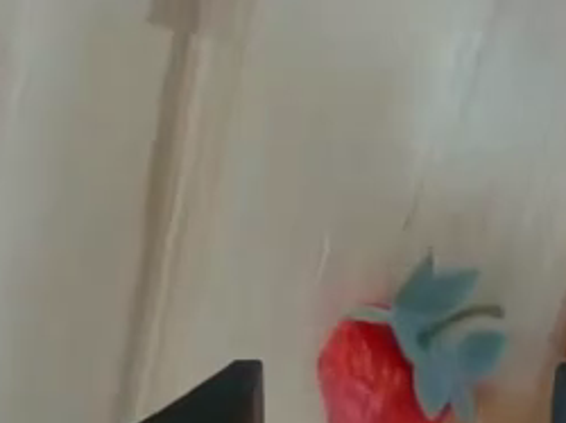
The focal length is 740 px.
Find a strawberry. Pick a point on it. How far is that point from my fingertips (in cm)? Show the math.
Where the fingertips would meet: at (411, 393), depth ≈ 11.0 cm
Strawberry: at (399, 369), depth ≈ 17.3 cm
Ahead = object depth - fingertip depth = 17.3 - 11.0 = 6.3 cm
Right of the fingertips ≈ 0.3 cm
Down from the fingertips ≈ 0.6 cm
Distance = sqrt(ahead^2 + right^2 + down^2) = sqrt(6.3^2 + 0.3^2 + 0.6^2) = 6.3 cm
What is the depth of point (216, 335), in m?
0.186
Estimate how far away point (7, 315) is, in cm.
18.3
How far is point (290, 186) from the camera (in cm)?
17.9
